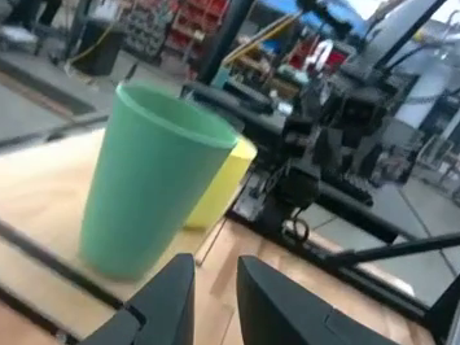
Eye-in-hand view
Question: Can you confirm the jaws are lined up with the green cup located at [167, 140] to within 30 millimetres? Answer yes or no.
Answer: Yes.

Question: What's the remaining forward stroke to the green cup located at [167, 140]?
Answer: Approximately 152 millimetres.

